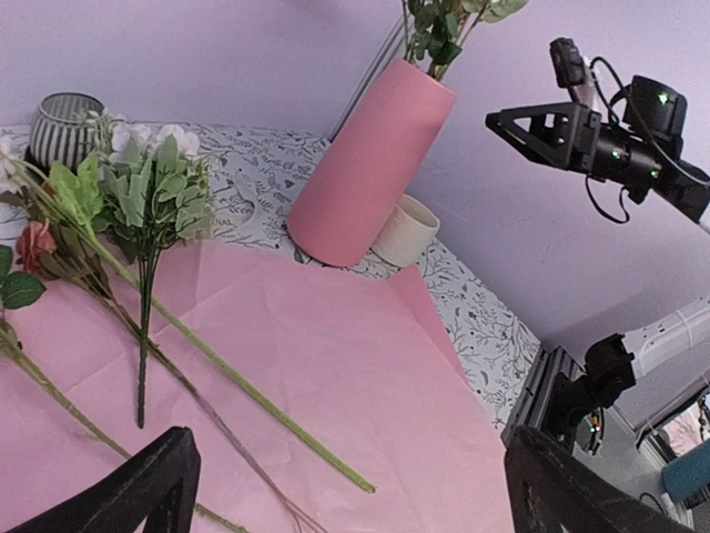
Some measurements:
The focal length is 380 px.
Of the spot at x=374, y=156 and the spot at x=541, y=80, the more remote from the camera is the spot at x=541, y=80.
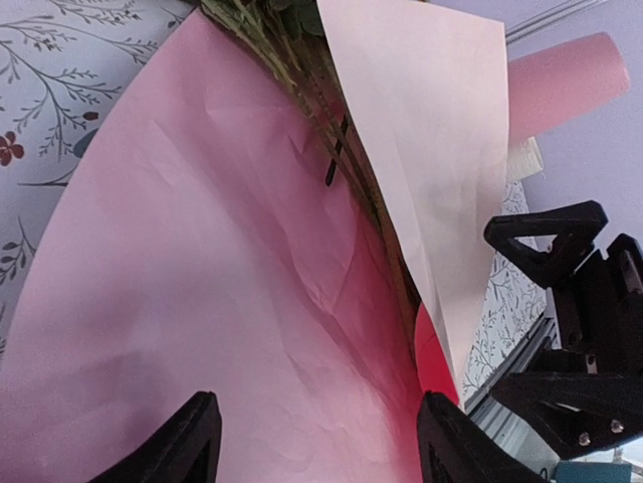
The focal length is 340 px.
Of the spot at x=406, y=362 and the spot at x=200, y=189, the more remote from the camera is the spot at x=406, y=362.
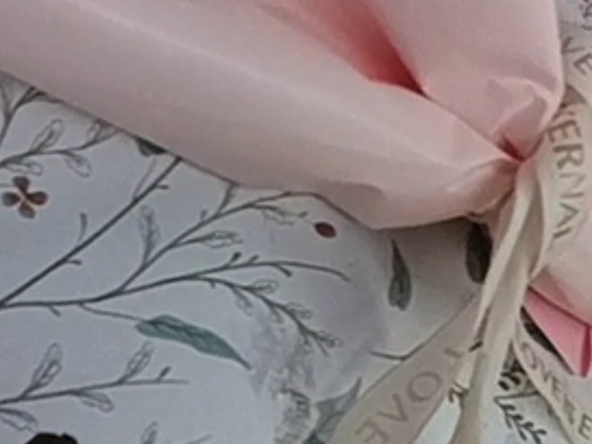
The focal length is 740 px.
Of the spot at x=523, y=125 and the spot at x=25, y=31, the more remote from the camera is the spot at x=523, y=125.
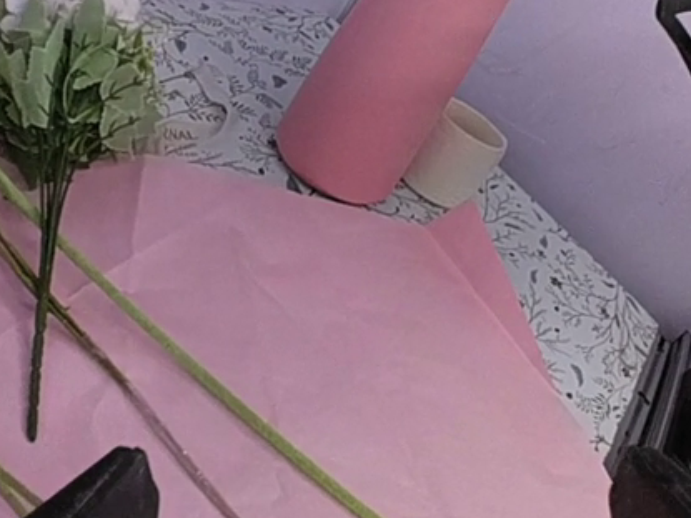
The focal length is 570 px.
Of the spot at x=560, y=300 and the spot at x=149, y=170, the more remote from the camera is the spot at x=560, y=300.
